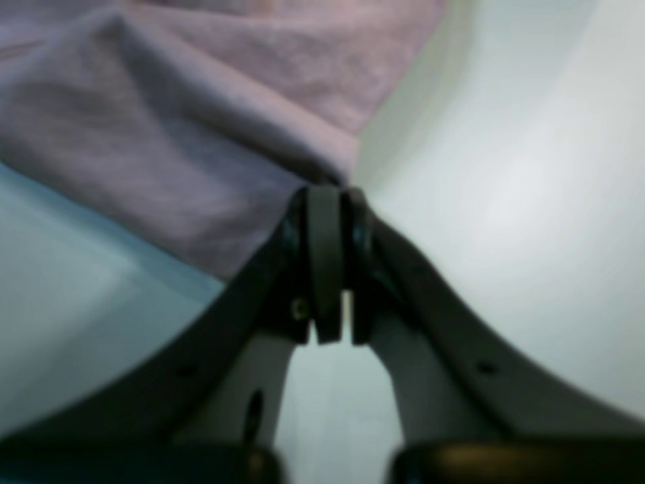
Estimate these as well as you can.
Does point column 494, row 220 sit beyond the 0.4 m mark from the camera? nope
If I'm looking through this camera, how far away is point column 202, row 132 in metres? 0.144 m
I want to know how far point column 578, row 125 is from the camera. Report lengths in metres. 0.176 m
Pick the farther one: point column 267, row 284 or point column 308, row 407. point column 308, row 407
